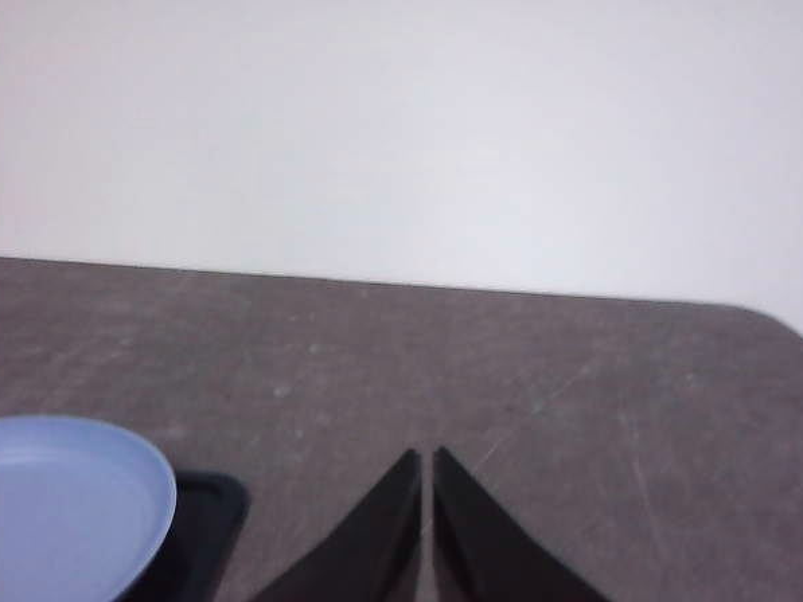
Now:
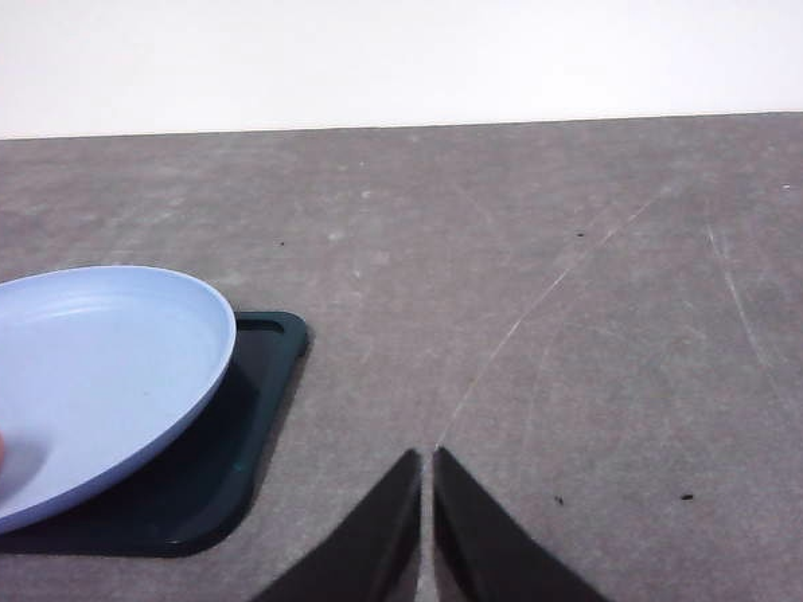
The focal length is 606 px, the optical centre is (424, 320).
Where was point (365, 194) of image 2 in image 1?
[312, 348]
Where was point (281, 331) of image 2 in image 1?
[219, 495]
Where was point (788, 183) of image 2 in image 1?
[691, 374]
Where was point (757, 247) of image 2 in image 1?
[662, 436]
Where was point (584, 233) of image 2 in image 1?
[512, 407]
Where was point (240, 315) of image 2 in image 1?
[179, 475]
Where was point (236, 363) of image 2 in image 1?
[173, 529]
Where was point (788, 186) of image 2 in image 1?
[691, 376]
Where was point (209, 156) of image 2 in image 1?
[164, 294]
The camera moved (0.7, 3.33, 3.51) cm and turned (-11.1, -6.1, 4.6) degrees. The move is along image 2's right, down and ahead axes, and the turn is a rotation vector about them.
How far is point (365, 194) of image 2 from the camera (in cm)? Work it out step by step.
Same point in image 1: (312, 348)
Lens distortion: small
Corrected for the turn = (312, 348) rotated by (11.1, 6.1, -4.6) degrees = (375, 237)
Parallax in y = 237 - 194 = 43 px
Pixels from centre = 237 - 320 = -83 px
Depth = (focal length * move down - pixels from centre * move ahead) / parallax = (606 * 3.33 - (-83) * 3.51) / 43 = (2017.98 - (-291.33)) / 43 = 2309.31 / 43 = 53.7 cm
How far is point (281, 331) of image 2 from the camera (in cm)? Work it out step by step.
Same point in image 1: (219, 495)
Lens distortion: small
Corrected for the turn = (219, 495) rotated by (11.1, 6.1, -4.6) degrees = (304, 382)
Parallax in y = 382 - 331 = 51 px
Pixels from centre = 382 - 320 = 62 px
Depth = (focal length * move down - pixels from centre * move ahead) / parallax = (606 * 3.33 - 62 * 3.51) / 51 = (2017.98 - 217.62) / 51 = 1800.36 / 51 = 35.3 cm
